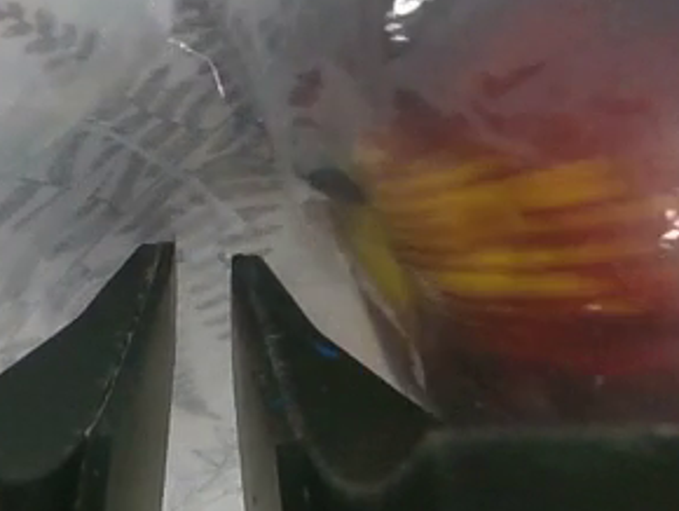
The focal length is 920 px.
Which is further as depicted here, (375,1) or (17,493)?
(375,1)

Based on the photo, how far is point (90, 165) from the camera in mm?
138

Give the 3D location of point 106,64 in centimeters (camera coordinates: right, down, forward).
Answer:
(-3.3, -2.7, 12.7)

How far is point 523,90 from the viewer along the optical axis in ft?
0.478

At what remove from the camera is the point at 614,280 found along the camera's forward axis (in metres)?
0.145

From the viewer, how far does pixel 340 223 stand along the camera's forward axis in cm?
16.2

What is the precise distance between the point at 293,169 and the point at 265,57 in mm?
23

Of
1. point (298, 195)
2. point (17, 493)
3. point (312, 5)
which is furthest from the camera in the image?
point (298, 195)

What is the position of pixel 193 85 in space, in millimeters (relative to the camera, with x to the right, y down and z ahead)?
(-22, -25, 134)

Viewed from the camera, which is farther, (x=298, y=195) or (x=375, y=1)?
(x=298, y=195)

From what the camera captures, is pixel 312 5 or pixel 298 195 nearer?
pixel 312 5

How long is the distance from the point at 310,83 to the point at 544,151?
0.122ft

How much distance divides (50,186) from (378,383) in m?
0.069

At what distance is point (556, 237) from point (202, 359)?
72 millimetres

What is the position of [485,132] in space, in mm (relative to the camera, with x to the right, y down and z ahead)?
(22, -19, 147)

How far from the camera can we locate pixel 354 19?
5.35 inches

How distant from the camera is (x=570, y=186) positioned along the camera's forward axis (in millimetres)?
145

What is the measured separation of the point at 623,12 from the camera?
0.481ft

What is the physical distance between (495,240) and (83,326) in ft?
0.231

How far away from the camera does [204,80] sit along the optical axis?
0.135m

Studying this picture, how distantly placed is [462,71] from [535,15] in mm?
14

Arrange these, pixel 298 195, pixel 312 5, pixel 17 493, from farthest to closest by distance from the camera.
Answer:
pixel 298 195, pixel 312 5, pixel 17 493

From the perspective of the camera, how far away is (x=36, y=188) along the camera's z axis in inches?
5.43
